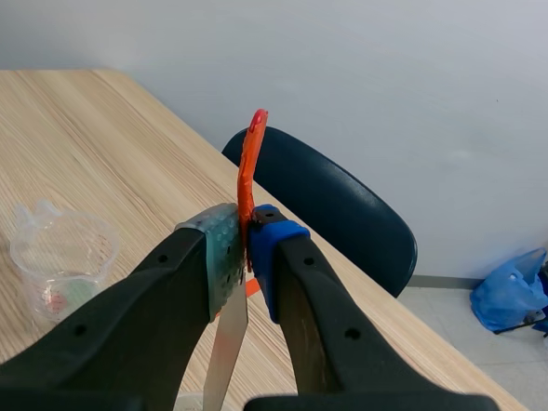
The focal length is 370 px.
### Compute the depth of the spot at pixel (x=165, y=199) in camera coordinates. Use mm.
579 millimetres

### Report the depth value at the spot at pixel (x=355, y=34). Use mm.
903 millimetres

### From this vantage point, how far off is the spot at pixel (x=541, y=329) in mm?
1762 millimetres

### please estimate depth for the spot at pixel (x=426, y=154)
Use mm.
1191 millimetres

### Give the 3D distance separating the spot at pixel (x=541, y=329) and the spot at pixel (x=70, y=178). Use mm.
2148 millimetres

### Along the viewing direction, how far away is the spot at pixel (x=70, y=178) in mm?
549 millimetres

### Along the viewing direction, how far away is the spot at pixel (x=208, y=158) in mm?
708 millimetres

